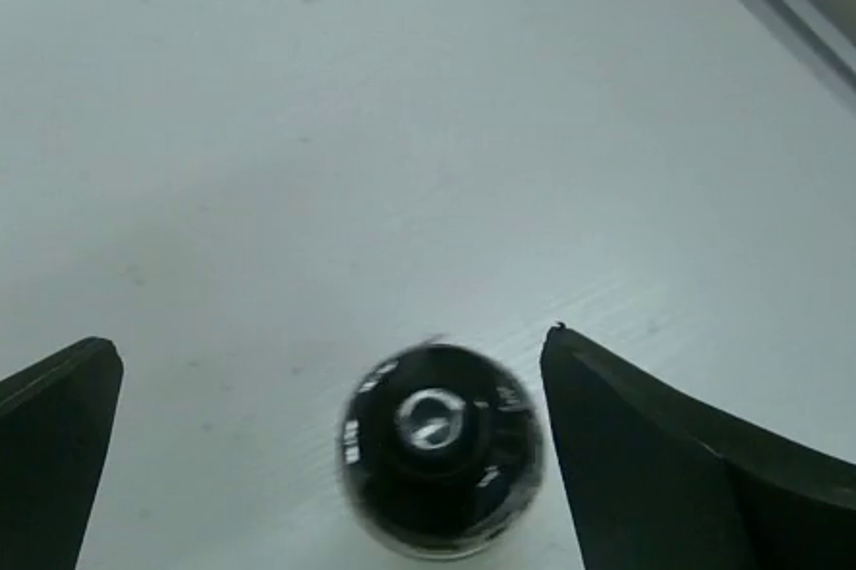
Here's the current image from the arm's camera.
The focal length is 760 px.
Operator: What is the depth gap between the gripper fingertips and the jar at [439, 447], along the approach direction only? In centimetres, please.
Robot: Approx. 0.6 cm.
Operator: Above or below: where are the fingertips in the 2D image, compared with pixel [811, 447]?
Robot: Above.
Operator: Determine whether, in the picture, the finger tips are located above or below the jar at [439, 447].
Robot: Above.
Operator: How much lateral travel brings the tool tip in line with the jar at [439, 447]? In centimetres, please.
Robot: Right by 2.7 cm.
